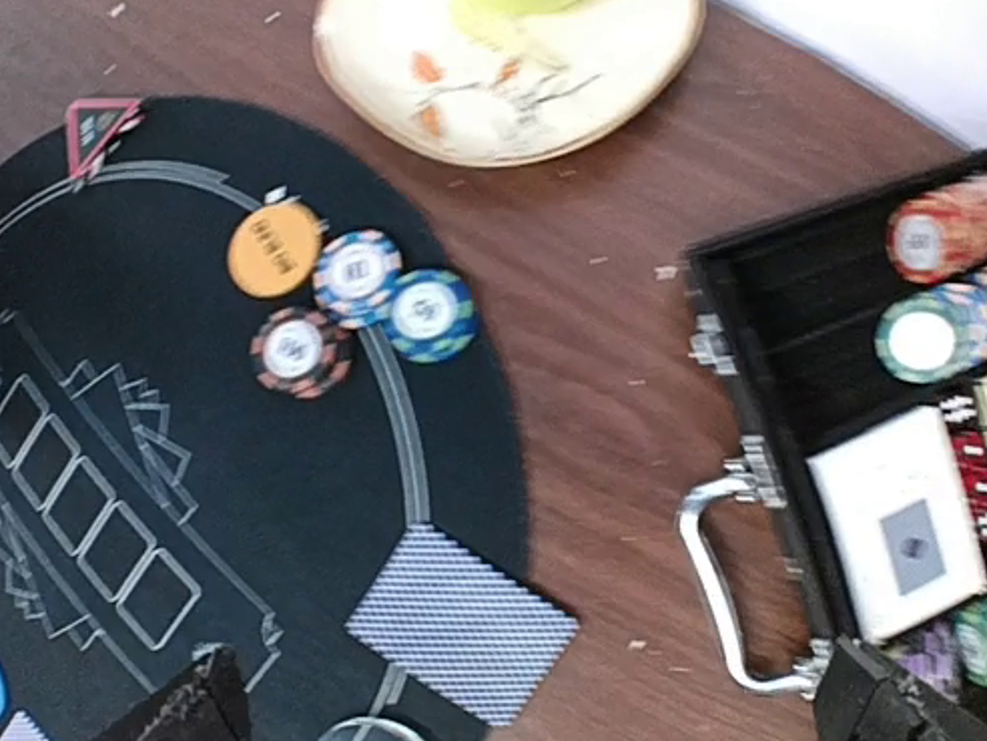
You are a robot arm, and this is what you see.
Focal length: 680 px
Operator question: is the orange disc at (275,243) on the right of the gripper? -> No.
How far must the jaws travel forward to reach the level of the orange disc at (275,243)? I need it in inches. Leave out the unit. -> 10.0
